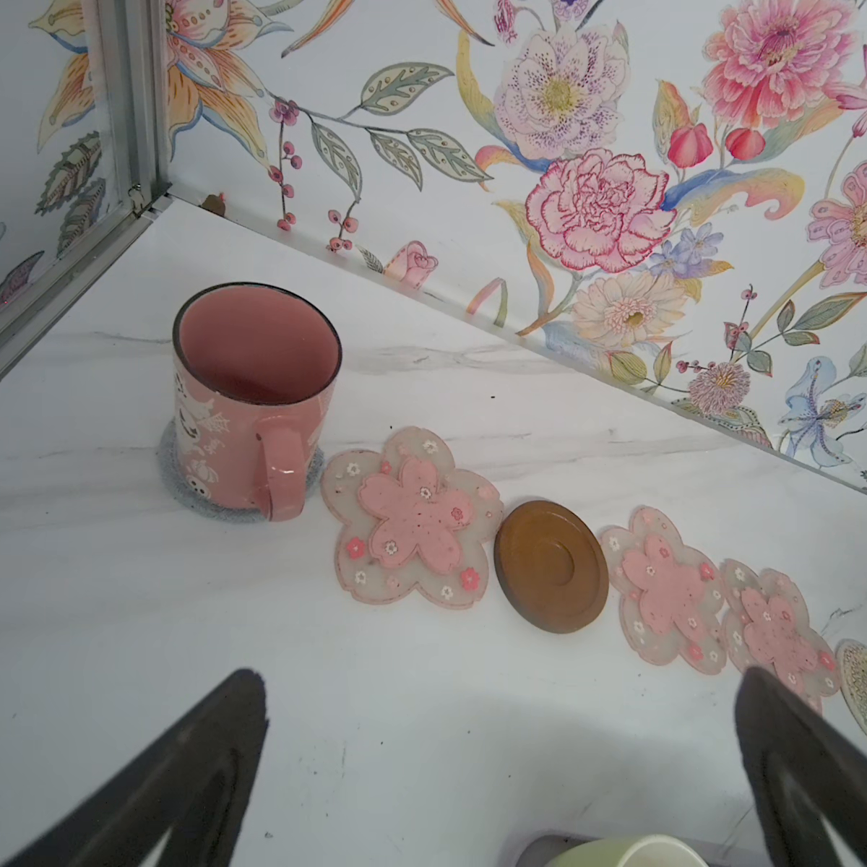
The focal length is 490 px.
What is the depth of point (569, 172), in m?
0.50
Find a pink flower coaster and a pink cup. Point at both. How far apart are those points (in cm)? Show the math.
Pink flower coaster: at (418, 513), depth ≈ 40.1 cm
Pink cup: at (259, 353), depth ≈ 32.2 cm
Offset in the image plane ≈ 14.5 cm
Depth offset = 40.1 - 32.2 = 7.9 cm
Total distance = sqrt(offset in the image plane^2 + depth offset^2) = sqrt(14.5^2 + 7.9^2) = 16.5 cm
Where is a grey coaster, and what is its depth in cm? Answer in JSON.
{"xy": [240, 516], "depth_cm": 33.6}
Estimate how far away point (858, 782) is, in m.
0.07
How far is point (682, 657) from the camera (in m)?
0.44
